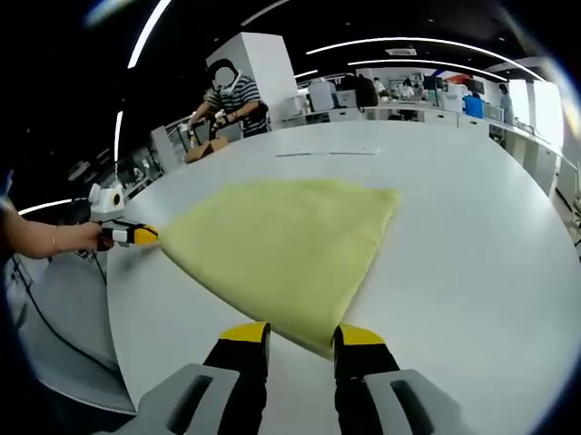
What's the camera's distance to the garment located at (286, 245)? 19.7 centimetres
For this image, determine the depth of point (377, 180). 27.9 centimetres
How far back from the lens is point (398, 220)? 19.5 centimetres
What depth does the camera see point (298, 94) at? 272.3 centimetres
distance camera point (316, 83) 187.0 centimetres
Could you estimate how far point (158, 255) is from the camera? 26.4 centimetres
